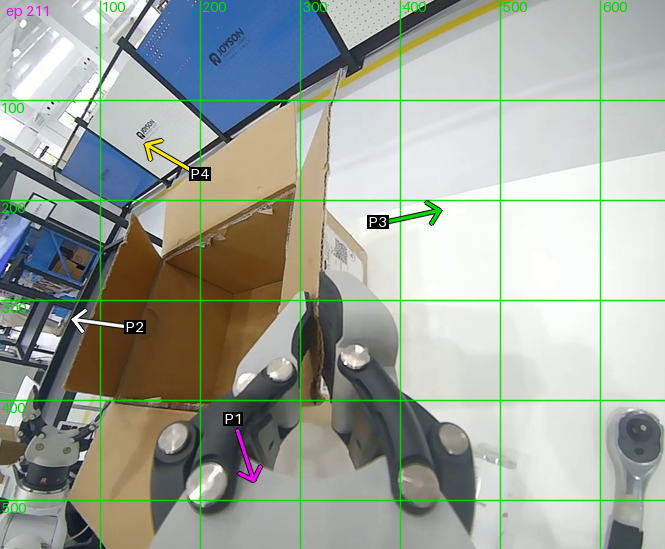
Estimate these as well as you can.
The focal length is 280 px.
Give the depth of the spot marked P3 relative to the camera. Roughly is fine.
37 centimetres
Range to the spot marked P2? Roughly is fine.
93 centimetres
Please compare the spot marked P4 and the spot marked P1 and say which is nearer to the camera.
the spot marked P1
